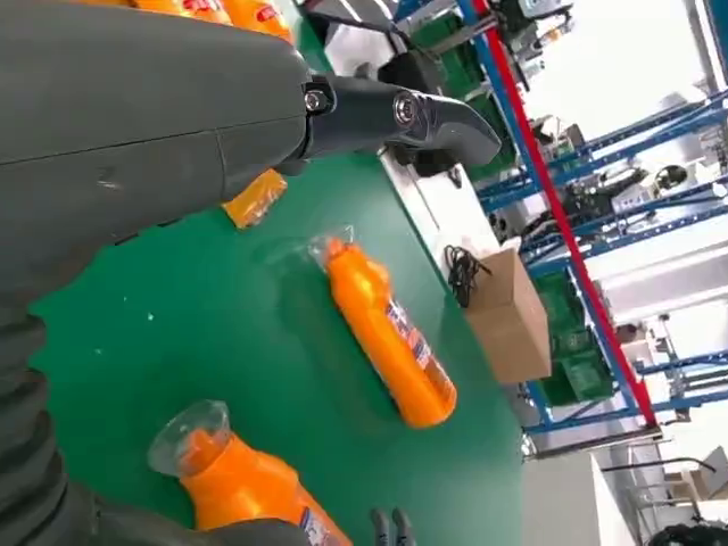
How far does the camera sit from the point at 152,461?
0.342 m

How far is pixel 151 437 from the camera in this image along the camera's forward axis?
1.181 ft

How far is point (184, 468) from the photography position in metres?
0.329

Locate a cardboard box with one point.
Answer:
[507,320]

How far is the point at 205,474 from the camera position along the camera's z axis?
32.9cm

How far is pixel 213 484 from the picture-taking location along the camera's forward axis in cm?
33.1
